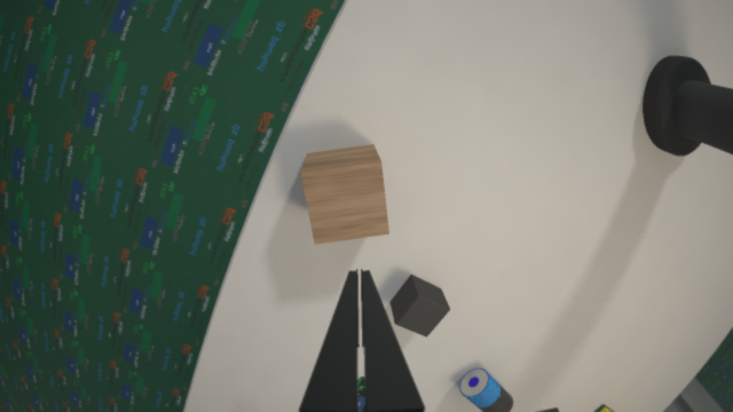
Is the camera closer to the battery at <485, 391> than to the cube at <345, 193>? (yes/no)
no
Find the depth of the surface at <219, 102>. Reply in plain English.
I'd say 87.6 cm.
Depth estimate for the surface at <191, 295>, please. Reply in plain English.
It's roughly 107.5 cm from the lens.
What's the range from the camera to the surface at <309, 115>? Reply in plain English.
24.3 cm from the camera.
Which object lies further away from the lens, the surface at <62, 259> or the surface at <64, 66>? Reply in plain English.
It would be the surface at <62, 259>.
